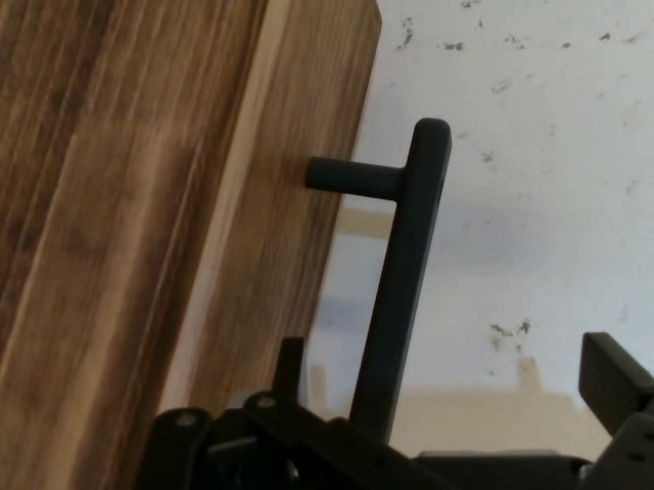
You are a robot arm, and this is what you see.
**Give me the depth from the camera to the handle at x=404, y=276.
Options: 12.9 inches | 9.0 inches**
9.0 inches

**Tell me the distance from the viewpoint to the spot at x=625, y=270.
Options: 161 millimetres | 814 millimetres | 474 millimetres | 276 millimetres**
276 millimetres

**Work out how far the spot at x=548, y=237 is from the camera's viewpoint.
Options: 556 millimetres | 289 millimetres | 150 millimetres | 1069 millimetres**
289 millimetres

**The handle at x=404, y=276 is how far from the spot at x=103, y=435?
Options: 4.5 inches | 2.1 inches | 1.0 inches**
4.5 inches

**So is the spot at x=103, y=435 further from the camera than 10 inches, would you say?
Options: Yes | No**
No

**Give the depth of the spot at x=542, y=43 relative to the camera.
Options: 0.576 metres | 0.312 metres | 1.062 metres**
0.312 metres

